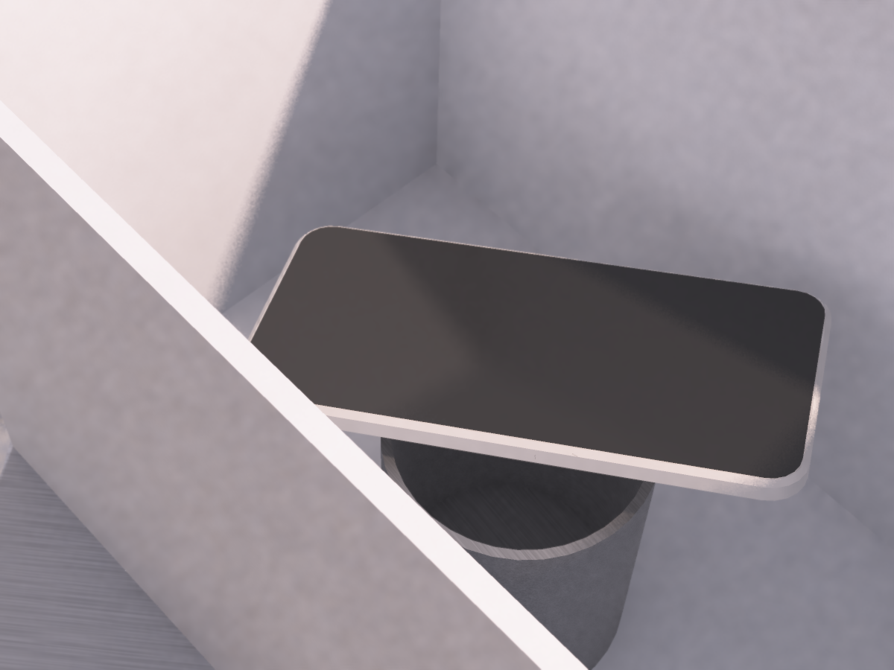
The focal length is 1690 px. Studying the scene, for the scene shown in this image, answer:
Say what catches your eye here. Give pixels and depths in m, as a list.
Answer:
- phone [553, 359]: 0.471 m

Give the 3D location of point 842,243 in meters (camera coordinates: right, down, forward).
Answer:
(0.115, -0.027, 0.494)

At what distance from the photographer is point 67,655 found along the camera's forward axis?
0.543 metres

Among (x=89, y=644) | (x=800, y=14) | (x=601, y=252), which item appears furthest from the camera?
(x=601, y=252)

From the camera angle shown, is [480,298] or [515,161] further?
[515,161]

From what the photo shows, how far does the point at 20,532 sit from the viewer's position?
56.7 centimetres

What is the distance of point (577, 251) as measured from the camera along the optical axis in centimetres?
61.4

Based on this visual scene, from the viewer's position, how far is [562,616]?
48.6 cm

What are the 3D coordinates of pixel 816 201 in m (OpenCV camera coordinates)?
(0.107, -0.039, 0.492)

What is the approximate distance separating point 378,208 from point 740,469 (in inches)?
9.66

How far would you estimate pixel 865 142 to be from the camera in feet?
1.511

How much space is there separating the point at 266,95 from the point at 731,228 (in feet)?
0.509

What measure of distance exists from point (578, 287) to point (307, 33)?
128mm

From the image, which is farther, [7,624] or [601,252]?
[601,252]

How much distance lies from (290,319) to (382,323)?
2.7 centimetres

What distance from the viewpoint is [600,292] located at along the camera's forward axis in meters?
0.490

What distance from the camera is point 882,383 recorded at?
518 millimetres

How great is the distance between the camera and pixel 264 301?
619 mm
